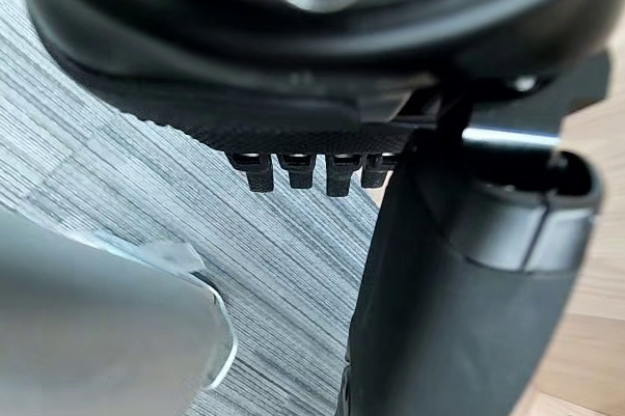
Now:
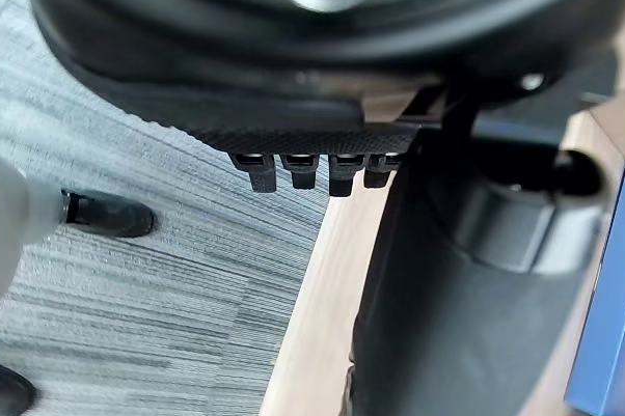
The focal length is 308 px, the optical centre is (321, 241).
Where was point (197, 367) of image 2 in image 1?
out of view
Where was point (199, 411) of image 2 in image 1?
out of view
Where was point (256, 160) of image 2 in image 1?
on the gripper
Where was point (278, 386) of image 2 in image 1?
out of view
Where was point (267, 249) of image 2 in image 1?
[320, 366]
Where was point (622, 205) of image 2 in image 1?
out of view
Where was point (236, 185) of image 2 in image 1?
[311, 286]
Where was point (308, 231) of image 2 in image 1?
hidden
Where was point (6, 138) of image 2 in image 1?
[113, 187]
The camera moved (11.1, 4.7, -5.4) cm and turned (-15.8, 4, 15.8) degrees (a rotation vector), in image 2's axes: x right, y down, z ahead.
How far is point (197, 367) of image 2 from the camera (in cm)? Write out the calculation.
In image 1: out of view, so can't triangulate
Depth by eye: about 59.9 cm
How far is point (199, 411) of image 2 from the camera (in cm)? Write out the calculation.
In image 1: out of view, so can't triangulate
Depth by eye: about 60.8 cm
